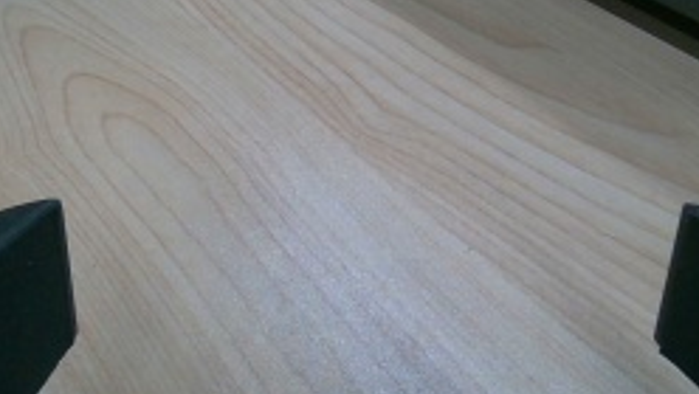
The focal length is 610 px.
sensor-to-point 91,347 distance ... 0.156 m.
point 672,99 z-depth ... 0.257 m.
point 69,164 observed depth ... 0.198 m.
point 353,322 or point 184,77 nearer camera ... Point 353,322.
